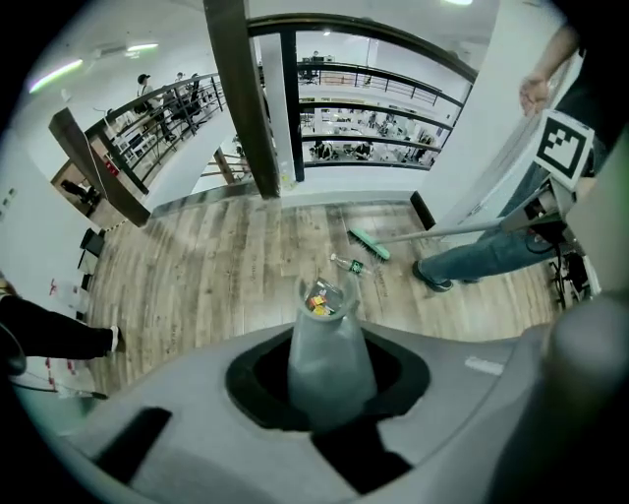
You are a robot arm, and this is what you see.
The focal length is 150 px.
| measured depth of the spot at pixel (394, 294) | 28 inches |
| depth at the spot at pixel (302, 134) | 27 inches |
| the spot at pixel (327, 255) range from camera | 32 inches |
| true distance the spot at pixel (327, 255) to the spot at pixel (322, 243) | 3 inches |
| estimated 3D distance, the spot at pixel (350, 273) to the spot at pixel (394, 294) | 10 inches |
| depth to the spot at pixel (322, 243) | 33 inches |
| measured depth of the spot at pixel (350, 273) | 30 inches |
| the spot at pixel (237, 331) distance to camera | 25 inches |
